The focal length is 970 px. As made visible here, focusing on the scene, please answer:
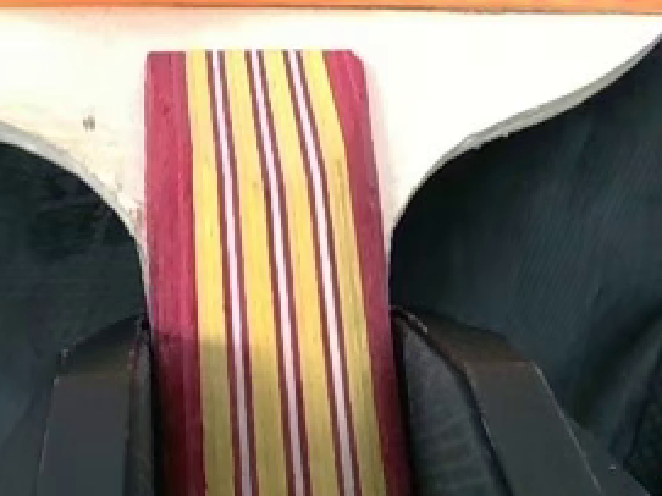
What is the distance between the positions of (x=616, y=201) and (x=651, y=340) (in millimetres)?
19

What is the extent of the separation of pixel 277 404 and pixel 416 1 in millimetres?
54

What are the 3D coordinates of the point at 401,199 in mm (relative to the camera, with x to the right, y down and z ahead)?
(7, -5, 103)

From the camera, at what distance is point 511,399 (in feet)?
0.249

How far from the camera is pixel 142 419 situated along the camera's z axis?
77mm

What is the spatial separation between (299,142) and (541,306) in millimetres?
42

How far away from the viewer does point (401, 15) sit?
4.45 inches

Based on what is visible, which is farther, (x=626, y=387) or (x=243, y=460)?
(x=626, y=387)

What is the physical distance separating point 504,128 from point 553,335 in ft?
0.087

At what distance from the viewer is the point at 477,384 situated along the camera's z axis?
7.7 cm

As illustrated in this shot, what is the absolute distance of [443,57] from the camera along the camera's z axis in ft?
0.368

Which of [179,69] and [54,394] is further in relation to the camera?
[179,69]

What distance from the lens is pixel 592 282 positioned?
124 millimetres

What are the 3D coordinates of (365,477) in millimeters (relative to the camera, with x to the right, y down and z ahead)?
(3, 19, 83)

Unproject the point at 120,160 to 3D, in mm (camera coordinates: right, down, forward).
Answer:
(-22, -9, 100)

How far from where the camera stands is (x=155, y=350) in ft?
0.284

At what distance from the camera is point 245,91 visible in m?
0.101

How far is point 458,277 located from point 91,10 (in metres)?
0.055

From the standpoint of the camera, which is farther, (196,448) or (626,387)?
(626,387)

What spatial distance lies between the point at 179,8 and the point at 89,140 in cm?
1.9

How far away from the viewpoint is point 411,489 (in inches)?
3.34
